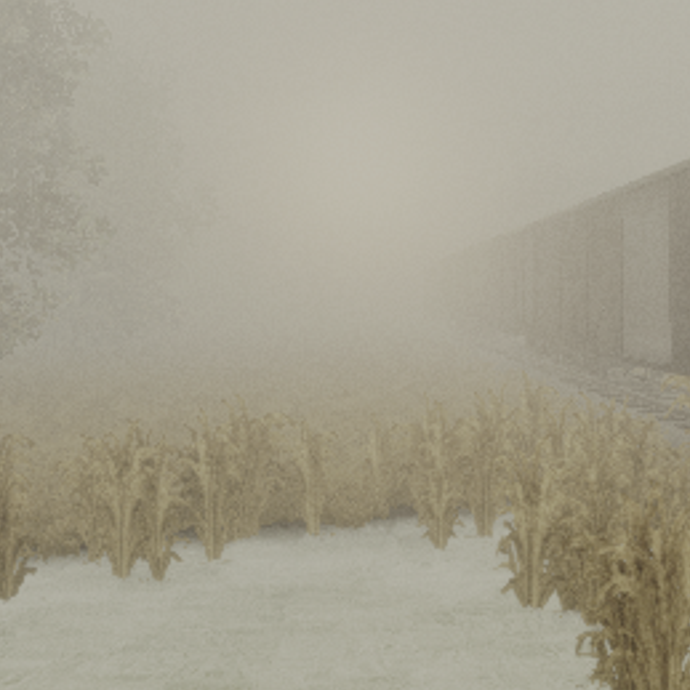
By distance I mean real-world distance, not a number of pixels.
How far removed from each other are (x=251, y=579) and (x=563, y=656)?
3974mm

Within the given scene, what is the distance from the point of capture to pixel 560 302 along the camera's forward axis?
22.9m

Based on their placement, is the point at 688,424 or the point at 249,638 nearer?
the point at 249,638

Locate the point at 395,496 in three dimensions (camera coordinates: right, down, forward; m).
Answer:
(0.84, 2.34, 13.28)

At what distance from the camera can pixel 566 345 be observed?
2249 cm

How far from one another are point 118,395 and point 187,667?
16054 millimetres

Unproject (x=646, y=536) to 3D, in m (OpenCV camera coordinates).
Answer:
(2.44, 1.54, 6.71)

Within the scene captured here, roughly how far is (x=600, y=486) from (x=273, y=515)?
5.06 meters

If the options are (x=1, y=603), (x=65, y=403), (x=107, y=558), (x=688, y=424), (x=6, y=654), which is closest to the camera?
(x=6, y=654)

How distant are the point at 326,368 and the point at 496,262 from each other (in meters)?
7.84

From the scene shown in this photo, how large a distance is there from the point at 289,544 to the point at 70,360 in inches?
1213

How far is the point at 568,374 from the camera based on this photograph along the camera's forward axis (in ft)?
83.9

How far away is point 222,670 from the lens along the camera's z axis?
334 inches

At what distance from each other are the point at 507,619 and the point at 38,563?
595cm

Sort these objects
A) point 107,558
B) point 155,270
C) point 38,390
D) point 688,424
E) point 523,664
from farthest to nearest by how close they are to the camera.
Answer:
point 155,270
point 38,390
point 688,424
point 107,558
point 523,664

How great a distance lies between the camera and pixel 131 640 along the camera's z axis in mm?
9164

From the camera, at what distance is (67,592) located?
34.2 ft

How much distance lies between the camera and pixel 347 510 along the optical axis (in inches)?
488

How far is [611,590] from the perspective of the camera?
6841 millimetres

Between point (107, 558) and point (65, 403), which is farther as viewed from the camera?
point (65, 403)

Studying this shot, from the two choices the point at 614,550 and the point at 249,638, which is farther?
the point at 249,638
